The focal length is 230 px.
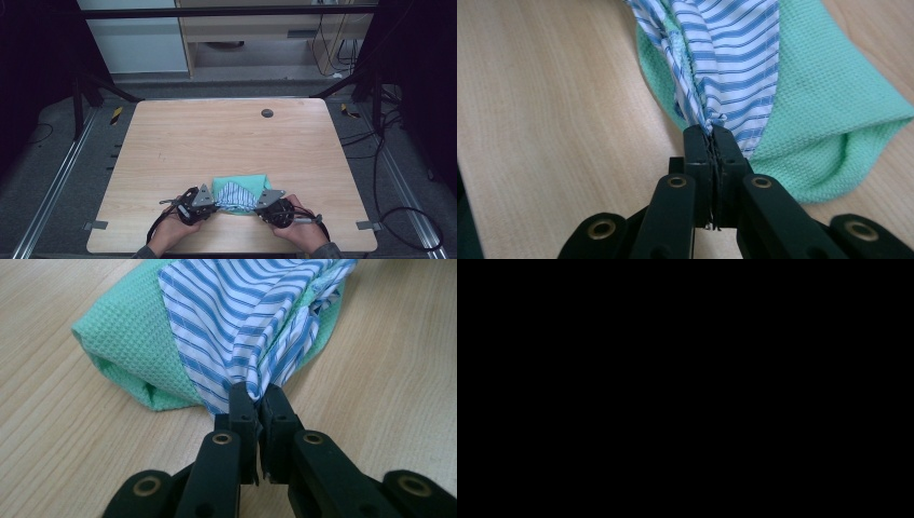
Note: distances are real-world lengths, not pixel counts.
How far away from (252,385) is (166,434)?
55 mm

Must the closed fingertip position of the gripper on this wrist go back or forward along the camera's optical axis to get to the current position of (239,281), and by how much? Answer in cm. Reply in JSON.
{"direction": "forward", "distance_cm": 2.4}

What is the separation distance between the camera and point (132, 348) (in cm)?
9.3

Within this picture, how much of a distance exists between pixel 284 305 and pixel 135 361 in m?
0.07

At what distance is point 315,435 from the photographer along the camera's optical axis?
0.07 meters

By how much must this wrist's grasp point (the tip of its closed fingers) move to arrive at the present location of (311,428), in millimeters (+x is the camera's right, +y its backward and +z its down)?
(32, -5, 13)

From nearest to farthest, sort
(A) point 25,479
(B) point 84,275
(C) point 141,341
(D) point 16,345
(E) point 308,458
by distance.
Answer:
1. (E) point 308,458
2. (C) point 141,341
3. (A) point 25,479
4. (D) point 16,345
5. (B) point 84,275

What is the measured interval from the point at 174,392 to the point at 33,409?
84 mm

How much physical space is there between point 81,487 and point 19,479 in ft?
0.11

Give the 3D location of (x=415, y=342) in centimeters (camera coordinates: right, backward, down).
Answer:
(10.8, -13.3, -2.6)

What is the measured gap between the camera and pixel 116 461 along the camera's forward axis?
0.379 feet

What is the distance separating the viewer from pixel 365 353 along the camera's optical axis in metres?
0.13

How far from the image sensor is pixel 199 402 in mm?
108

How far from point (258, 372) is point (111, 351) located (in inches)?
2.35

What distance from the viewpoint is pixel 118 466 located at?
0.375ft

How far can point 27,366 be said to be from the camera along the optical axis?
14.2cm

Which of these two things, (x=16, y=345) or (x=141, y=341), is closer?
(x=141, y=341)

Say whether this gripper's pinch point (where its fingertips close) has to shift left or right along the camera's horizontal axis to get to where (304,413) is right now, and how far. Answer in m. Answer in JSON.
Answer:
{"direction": "right", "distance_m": 0.029}

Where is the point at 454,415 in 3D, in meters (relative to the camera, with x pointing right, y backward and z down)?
(0.113, -0.115, 0.014)

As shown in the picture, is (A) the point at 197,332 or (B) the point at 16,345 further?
(B) the point at 16,345

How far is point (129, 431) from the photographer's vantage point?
0.398 feet

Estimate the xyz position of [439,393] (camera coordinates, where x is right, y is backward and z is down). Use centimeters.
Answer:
(11.0, -12.0, 0.3)

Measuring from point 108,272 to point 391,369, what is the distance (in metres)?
0.20

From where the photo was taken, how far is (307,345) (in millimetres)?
107

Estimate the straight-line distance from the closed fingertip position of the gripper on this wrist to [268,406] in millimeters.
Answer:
28

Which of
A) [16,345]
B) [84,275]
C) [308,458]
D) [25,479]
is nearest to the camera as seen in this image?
[308,458]

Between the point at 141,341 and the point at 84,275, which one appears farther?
the point at 84,275
